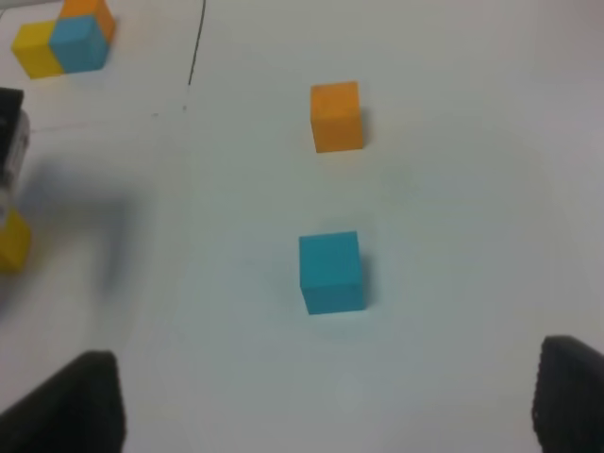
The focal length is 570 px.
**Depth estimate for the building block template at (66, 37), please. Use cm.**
57.9 centimetres.

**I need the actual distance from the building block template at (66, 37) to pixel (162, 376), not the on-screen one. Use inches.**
14.8 inches.

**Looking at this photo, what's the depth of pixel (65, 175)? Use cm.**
51.3 centimetres.

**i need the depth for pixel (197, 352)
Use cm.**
39.3 centimetres.

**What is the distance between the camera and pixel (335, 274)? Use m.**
0.364 metres.

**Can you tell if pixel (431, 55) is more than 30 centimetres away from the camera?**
Yes.

